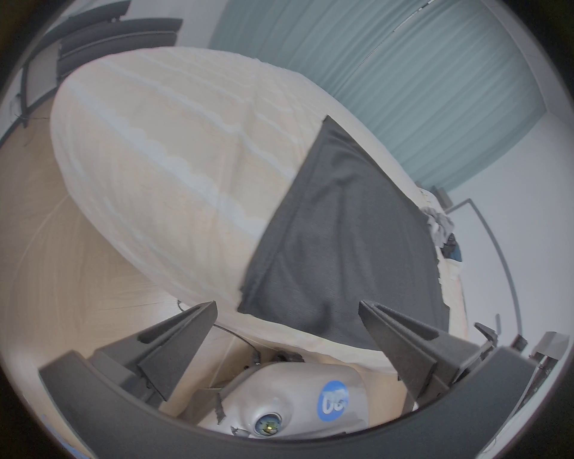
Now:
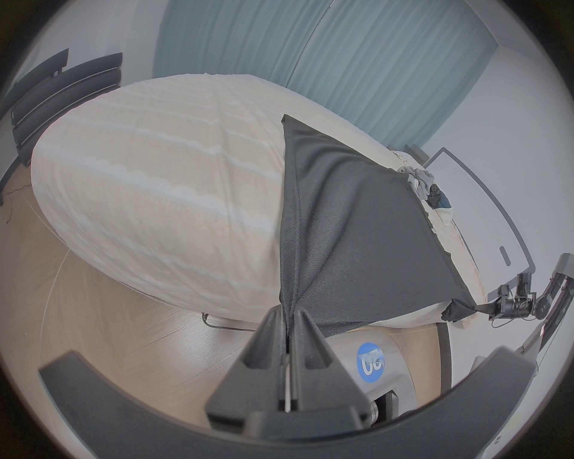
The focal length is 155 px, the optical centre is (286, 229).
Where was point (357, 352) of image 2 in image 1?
[322, 388]
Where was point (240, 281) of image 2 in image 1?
[212, 287]
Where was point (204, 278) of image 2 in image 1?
[175, 269]
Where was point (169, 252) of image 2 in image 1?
[143, 228]
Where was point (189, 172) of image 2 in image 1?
[193, 143]
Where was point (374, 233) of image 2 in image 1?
[385, 275]
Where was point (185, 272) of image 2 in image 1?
[157, 256]
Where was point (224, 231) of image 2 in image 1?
[206, 225]
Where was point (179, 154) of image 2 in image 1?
[190, 122]
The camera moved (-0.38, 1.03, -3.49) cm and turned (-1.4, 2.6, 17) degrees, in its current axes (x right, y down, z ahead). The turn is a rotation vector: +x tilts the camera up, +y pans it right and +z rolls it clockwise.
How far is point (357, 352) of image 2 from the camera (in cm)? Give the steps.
In image 1: (322, 388)
Lens distortion: too large to triangulate
Depth ≈ 26.6 cm
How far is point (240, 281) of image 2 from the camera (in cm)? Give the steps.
In image 1: (212, 287)
Lens distortion: too large to triangulate
Depth ≈ 15.6 cm
